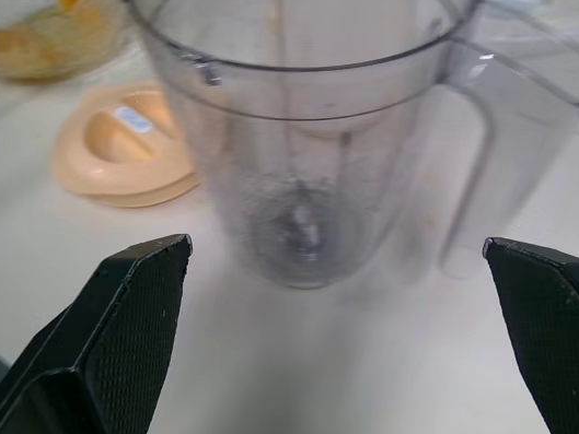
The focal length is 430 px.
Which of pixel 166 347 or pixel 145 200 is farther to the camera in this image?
pixel 145 200

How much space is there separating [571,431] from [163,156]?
296 millimetres

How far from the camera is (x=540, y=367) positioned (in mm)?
76

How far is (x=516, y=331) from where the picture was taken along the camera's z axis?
0.280 ft

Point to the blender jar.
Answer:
[310,127]

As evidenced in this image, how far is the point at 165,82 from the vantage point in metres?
0.15

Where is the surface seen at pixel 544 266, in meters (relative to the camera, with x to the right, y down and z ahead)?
(0.045, 0.009, 0.075)

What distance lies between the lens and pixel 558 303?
0.232 ft

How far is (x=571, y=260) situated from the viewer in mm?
74

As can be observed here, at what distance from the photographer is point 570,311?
68 millimetres

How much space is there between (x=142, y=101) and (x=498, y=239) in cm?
32.7

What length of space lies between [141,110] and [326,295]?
0.693 ft

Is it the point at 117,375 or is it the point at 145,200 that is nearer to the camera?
the point at 117,375

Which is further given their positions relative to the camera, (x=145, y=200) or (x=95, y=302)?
(x=145, y=200)

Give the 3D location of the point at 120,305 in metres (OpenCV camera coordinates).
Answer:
(-0.025, 0.013, 0.066)

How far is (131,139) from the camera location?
334 mm

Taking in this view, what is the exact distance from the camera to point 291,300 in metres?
0.27

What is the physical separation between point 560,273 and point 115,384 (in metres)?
0.07
